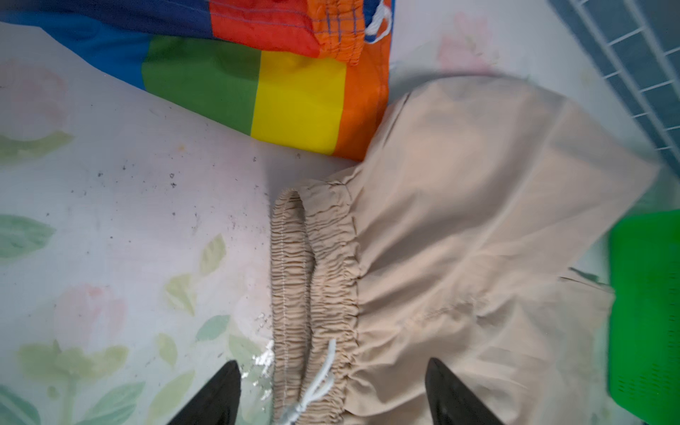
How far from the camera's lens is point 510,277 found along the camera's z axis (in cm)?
31.0

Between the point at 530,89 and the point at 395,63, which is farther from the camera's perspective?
the point at 530,89

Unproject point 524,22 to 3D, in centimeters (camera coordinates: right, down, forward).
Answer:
(26.8, -26.9, 33.2)

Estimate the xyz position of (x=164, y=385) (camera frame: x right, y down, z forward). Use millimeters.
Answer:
(-124, 108, 176)

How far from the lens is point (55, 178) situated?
0.15 metres

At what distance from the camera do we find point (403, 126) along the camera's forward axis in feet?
0.78

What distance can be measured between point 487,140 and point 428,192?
0.342 ft

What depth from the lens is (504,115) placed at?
0.940 feet

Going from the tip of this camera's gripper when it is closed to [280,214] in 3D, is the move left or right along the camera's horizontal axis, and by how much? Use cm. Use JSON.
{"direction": "left", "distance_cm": 4.3}

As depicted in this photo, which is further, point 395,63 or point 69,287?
point 395,63

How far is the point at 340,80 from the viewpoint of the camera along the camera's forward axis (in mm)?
194

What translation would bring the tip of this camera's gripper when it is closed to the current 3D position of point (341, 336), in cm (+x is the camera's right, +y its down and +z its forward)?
(0.9, 3.5, 11.1)

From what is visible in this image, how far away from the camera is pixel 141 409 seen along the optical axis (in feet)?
0.56

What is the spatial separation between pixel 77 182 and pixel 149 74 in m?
0.08

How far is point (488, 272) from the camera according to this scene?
29.6cm

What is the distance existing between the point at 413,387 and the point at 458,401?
194 mm

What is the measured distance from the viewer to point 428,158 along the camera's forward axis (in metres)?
0.26

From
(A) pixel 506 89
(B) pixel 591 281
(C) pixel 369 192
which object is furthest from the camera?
(B) pixel 591 281

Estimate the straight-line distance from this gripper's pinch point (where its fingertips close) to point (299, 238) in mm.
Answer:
125

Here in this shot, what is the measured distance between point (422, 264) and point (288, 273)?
0.13 meters

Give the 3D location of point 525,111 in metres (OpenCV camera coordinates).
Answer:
(0.236, -0.135, 0.291)

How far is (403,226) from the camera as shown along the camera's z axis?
0.784ft

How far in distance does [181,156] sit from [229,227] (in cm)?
5.9

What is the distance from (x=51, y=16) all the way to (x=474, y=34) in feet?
1.25

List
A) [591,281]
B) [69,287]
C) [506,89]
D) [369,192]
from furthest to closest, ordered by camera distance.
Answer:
[591,281] → [506,89] → [369,192] → [69,287]

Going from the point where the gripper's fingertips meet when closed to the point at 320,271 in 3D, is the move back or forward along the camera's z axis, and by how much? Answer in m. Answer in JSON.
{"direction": "forward", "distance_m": 0.108}
